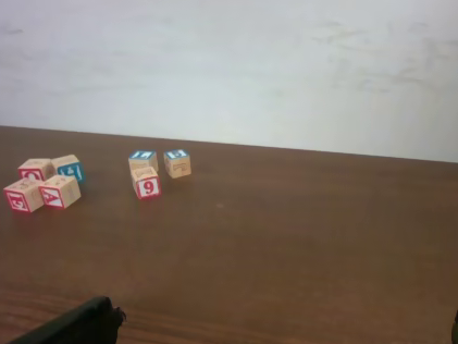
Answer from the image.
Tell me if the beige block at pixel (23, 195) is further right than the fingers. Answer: no
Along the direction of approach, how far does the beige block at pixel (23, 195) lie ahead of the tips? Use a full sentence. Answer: In the gripper's forward direction, the gap from the tips to the beige block at pixel (23, 195) measures 300 millimeters.
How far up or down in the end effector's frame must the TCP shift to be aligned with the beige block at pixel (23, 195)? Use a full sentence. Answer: The up/down offset of the beige block at pixel (23, 195) from the tool axis, in the gripper frame, is 110 millimeters down.
